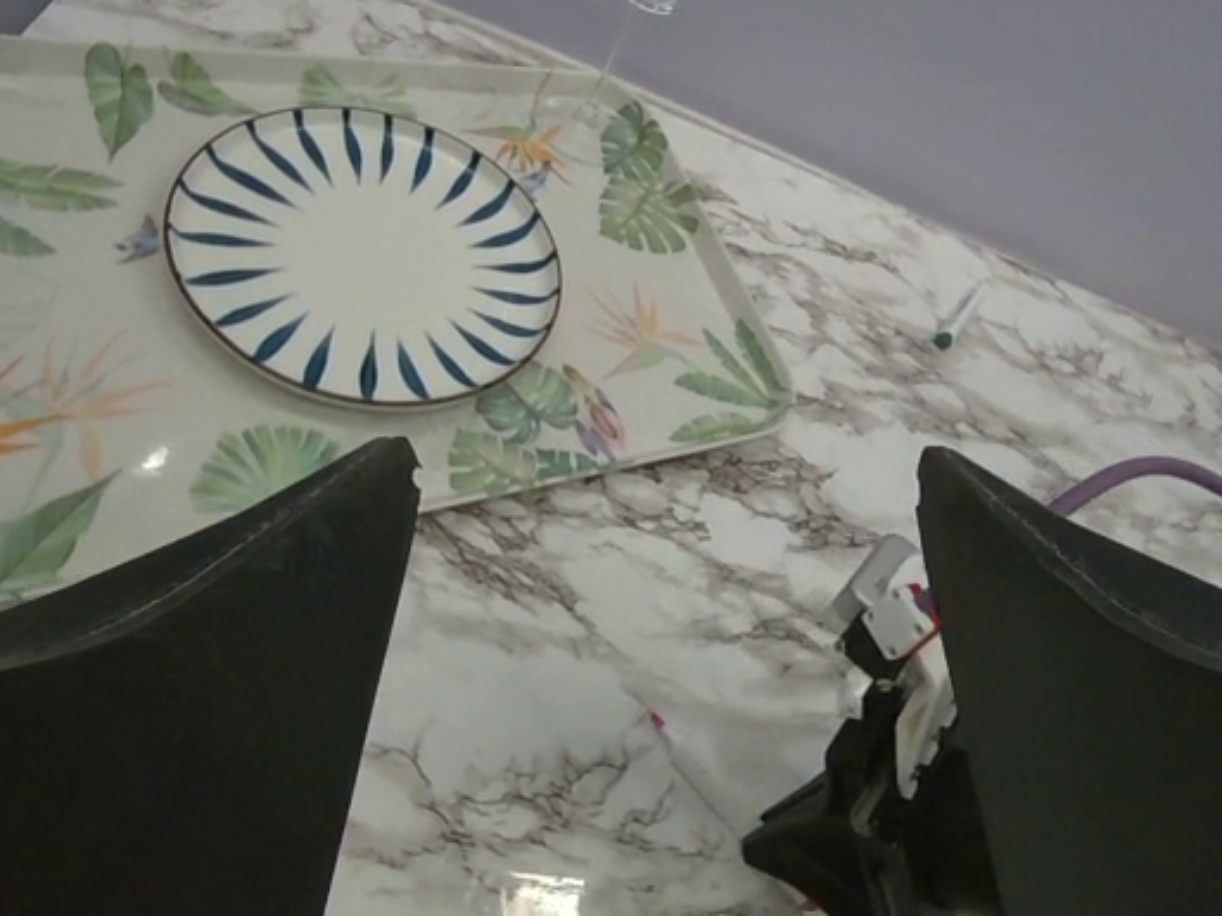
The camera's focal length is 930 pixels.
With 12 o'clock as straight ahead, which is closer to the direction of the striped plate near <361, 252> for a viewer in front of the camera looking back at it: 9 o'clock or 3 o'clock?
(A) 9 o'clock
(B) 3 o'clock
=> (B)
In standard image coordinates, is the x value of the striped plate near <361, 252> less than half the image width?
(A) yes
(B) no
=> (A)
